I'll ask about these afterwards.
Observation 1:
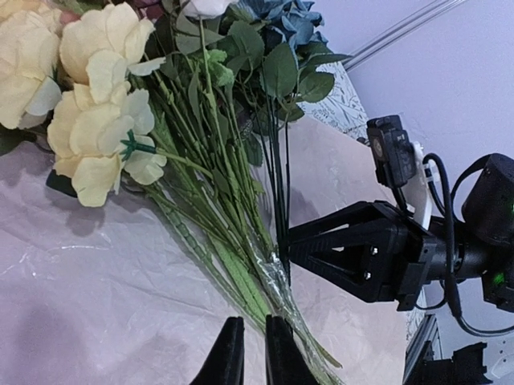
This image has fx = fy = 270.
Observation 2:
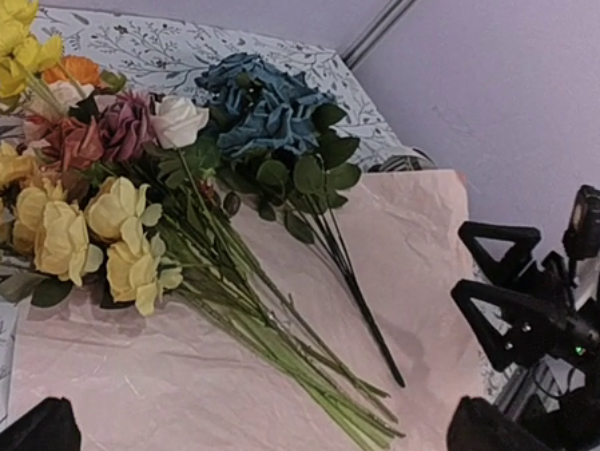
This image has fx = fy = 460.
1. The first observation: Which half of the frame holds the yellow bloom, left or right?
Left
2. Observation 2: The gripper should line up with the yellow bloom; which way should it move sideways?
Left
